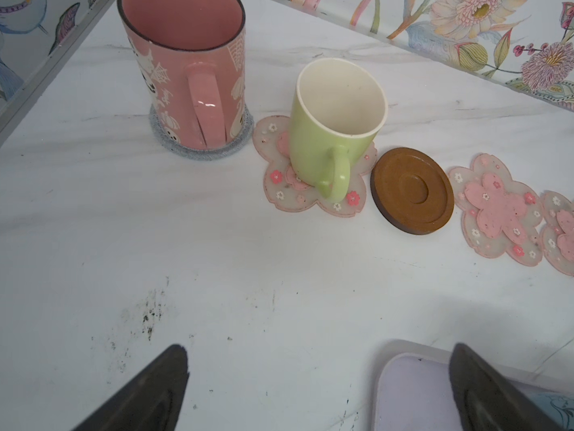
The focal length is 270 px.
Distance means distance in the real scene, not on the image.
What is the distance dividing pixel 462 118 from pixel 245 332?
417 millimetres

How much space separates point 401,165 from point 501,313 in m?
0.198

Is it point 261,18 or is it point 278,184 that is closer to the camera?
point 278,184

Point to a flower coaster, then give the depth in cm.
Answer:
(275,181), 30.5 cm

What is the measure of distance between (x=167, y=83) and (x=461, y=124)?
1.318 feet

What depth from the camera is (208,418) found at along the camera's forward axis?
225 millimetres

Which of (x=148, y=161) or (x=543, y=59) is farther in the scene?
(x=543, y=59)

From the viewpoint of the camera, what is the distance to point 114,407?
0.239 feet

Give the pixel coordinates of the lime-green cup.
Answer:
(333, 125)

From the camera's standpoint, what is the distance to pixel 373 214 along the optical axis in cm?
30.9

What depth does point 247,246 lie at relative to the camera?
277 millimetres

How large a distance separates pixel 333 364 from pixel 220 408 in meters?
0.098

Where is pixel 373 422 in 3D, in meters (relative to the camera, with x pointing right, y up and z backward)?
(0.075, -0.163, -0.228)

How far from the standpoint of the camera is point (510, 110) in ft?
1.376

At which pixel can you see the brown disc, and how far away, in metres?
(412,192), 0.320 metres

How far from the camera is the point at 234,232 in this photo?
0.280 m

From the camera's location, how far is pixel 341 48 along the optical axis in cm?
40.6

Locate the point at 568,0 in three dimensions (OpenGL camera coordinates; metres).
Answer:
(0.435, 0.310, -0.361)

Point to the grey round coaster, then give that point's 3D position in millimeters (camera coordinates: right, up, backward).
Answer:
[194, 153], at (-96, 62, -302)

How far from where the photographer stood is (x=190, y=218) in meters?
0.280

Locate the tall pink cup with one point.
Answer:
(182,58)

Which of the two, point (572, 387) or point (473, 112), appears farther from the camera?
point (473, 112)
